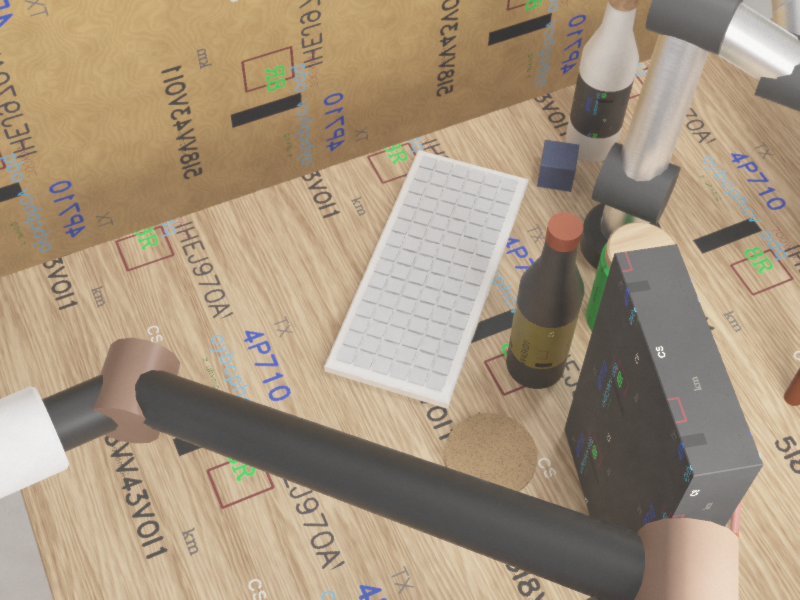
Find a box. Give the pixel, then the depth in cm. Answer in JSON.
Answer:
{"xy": [657, 403], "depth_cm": 86.0}

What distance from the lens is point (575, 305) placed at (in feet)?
3.510

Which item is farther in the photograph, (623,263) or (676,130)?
(676,130)

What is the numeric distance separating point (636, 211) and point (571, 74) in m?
0.658

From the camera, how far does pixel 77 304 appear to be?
1230 mm

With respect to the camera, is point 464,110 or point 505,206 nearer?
point 505,206

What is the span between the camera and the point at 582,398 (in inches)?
42.12

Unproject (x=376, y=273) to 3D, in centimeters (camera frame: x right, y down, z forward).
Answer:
(-2.5, -2.8, 124.0)

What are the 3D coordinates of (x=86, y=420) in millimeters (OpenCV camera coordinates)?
(-249, 96, 936)

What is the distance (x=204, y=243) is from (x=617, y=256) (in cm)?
52.9

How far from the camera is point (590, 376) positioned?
1.032 meters

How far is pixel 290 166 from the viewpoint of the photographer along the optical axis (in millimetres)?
1668

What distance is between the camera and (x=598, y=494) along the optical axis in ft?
3.490

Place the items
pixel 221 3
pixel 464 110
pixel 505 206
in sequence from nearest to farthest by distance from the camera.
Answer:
pixel 505 206
pixel 221 3
pixel 464 110

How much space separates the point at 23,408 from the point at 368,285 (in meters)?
0.420

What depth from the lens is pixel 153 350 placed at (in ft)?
3.156

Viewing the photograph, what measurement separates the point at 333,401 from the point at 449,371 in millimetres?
119

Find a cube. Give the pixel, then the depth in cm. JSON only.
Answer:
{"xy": [558, 165], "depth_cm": 129.3}

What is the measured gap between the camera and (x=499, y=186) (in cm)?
130.8
